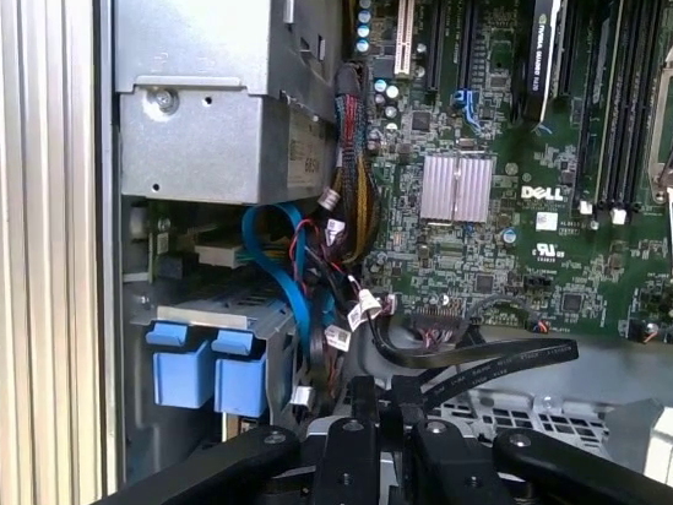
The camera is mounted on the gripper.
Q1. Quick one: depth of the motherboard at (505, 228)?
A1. 31.8 centimetres.

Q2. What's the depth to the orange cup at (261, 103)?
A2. Not in this picture.

